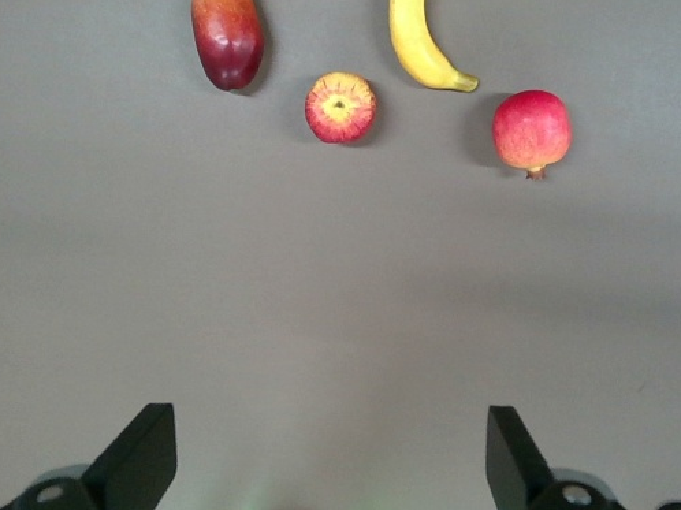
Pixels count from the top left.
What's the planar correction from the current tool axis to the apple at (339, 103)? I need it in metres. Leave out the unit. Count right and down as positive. -0.013, -0.156
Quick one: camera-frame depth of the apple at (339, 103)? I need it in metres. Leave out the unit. 0.508
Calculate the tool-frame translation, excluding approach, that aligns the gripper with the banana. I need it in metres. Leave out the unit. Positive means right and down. 0.064, -0.207
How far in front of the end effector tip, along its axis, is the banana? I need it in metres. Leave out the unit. 0.375
